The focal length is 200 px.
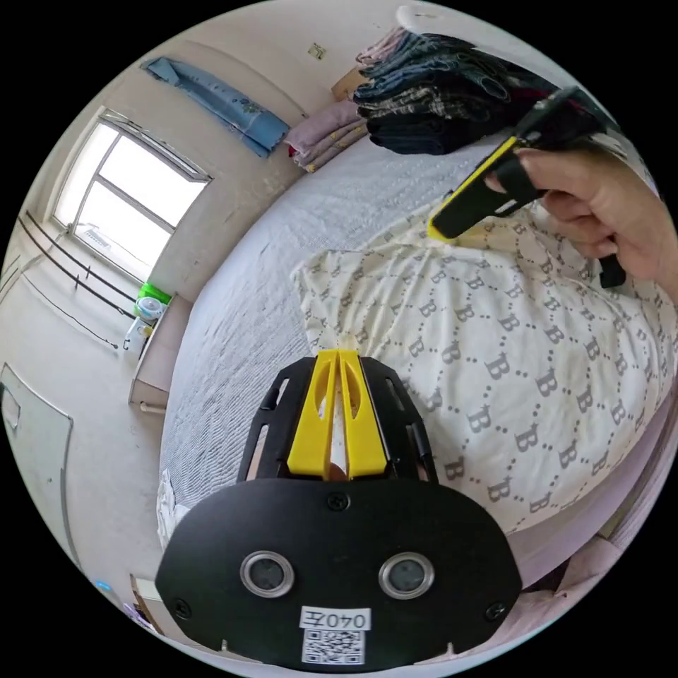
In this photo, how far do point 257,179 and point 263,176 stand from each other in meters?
0.059

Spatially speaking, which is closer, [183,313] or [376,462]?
[376,462]

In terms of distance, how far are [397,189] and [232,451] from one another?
0.583m

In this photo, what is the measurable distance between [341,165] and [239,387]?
42.16 inches

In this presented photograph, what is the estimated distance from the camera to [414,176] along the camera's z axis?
0.323 metres

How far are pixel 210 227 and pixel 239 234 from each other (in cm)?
28.6

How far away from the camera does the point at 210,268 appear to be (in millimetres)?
1581

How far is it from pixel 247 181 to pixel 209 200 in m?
0.368

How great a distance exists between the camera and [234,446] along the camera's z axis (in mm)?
276

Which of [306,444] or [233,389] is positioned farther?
[233,389]

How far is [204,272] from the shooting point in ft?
5.191

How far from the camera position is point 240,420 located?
0.298m

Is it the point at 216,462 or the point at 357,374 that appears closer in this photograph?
the point at 357,374

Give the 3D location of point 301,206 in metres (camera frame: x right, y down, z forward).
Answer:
(-0.180, -0.600, 0.734)

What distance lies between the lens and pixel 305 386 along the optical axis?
3.68 inches

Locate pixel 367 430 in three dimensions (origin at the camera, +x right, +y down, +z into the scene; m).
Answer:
(0.010, 0.034, 0.074)

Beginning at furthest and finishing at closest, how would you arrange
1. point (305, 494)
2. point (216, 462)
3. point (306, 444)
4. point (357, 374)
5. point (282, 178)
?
1. point (282, 178)
2. point (216, 462)
3. point (357, 374)
4. point (306, 444)
5. point (305, 494)

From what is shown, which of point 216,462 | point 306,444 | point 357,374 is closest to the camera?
point 306,444

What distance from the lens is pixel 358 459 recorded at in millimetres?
63

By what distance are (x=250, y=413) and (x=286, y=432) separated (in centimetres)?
26.0

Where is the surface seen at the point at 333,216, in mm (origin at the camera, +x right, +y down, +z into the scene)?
(-25, -335, 458)

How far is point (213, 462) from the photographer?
0.321 meters

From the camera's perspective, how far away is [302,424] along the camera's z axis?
0.248ft
